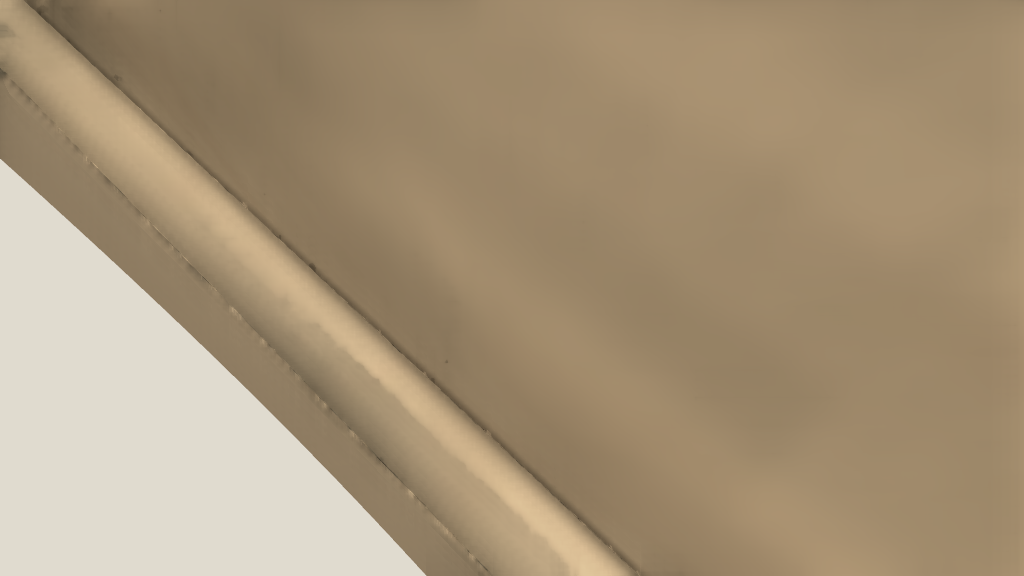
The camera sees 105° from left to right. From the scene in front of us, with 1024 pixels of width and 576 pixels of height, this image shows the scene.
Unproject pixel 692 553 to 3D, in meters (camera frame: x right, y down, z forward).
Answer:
(0.153, 0.225, 0.337)

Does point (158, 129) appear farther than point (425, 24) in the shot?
Yes

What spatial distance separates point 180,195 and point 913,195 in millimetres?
886

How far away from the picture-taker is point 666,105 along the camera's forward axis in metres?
0.12

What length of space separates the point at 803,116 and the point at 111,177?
0.95 m

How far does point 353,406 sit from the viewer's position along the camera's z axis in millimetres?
552

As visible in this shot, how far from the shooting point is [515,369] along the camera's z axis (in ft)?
1.10

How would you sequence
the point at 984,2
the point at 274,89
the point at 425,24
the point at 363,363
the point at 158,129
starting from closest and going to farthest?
the point at 984,2
the point at 425,24
the point at 274,89
the point at 363,363
the point at 158,129

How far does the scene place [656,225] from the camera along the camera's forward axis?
0.15m

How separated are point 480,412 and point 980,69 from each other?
49.9cm

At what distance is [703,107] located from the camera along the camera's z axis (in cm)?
11.2

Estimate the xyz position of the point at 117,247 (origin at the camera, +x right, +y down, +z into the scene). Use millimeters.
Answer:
(-18, -2, 18)

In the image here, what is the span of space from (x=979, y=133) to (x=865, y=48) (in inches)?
1.12

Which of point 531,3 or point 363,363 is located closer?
point 531,3

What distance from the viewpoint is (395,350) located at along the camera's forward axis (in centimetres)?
60.1

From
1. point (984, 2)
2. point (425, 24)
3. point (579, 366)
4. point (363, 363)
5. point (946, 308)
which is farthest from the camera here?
point (363, 363)

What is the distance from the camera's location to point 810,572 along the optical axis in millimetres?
232

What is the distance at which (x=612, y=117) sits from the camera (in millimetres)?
132

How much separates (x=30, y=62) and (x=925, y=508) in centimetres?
134.8

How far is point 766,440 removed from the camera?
7.24 inches

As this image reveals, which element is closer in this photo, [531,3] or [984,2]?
[984,2]

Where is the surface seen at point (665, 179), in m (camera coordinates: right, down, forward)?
(0.052, -0.037, 0.134)

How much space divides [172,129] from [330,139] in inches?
23.85
